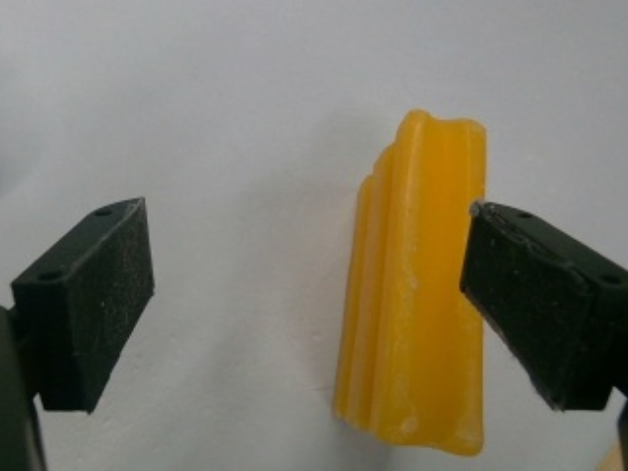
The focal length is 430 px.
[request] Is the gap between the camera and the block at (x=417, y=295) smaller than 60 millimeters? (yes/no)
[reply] No.
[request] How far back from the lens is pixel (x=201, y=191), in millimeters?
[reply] The depth is 203 millimeters.
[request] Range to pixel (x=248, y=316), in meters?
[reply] It's about 0.188 meters away.
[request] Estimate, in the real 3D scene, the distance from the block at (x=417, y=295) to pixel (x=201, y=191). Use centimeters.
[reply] That's roughly 11.9 centimeters.
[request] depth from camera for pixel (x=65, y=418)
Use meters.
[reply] The depth is 0.165 meters.
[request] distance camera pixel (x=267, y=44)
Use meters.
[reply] It's 0.233 meters away.
